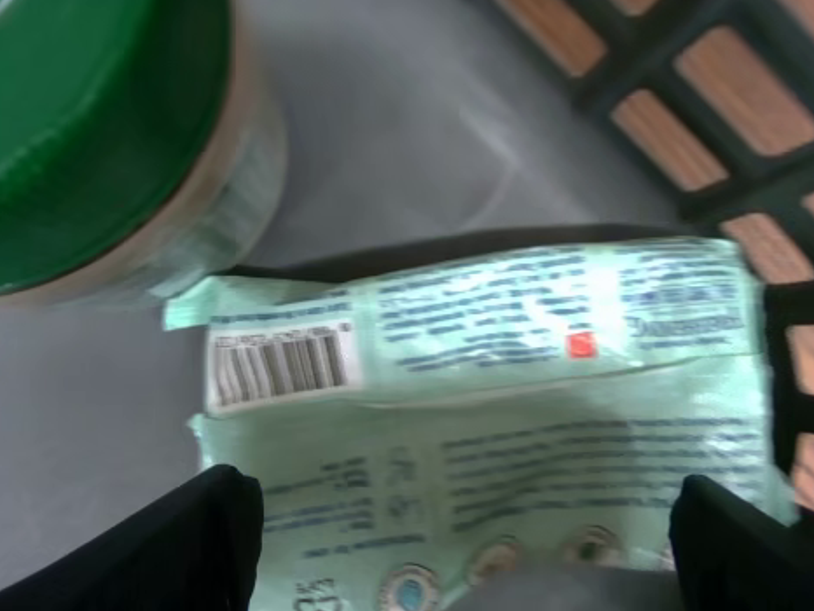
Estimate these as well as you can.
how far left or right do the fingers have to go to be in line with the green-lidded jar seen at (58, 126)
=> 34 mm to the left
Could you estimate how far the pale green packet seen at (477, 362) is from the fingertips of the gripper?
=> 27 mm
